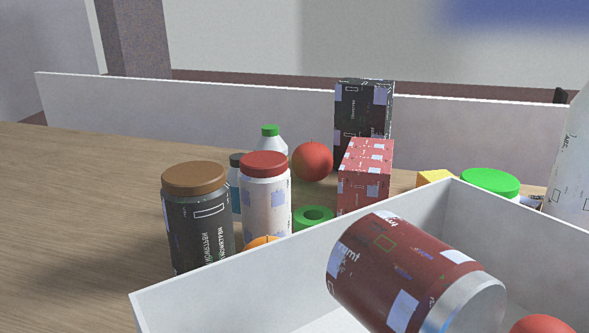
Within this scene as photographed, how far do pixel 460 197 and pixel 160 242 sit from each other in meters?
0.413

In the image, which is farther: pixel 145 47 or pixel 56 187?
pixel 145 47

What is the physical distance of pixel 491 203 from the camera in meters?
0.442

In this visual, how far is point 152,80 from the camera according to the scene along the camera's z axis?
110.6cm

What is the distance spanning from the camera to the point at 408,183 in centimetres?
73.9

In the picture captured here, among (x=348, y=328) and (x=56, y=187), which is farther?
(x=56, y=187)

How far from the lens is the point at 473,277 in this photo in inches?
9.90

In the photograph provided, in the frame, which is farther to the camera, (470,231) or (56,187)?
(56,187)

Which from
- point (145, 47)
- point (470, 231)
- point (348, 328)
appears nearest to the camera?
point (348, 328)

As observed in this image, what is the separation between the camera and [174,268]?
1.590ft

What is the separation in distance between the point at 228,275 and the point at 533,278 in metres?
0.324

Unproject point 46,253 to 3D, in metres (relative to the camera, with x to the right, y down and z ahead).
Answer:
(-0.348, 0.122, 0.550)

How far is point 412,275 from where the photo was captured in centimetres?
25.9

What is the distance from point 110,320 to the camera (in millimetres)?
434

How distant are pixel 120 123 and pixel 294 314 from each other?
100.4 cm

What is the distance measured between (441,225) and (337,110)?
0.312 meters

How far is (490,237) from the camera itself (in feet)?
1.487

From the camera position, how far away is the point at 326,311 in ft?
1.416

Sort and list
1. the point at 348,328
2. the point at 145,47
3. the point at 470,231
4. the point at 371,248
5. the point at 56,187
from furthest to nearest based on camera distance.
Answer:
the point at 145,47
the point at 56,187
the point at 470,231
the point at 348,328
the point at 371,248

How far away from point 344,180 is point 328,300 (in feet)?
0.640

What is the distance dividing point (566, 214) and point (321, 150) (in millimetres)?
386

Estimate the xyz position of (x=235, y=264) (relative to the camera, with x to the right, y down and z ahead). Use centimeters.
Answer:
(-5.1, 8.5, 34.0)

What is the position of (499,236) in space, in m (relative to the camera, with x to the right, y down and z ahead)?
(0.231, 0.080, 0.443)
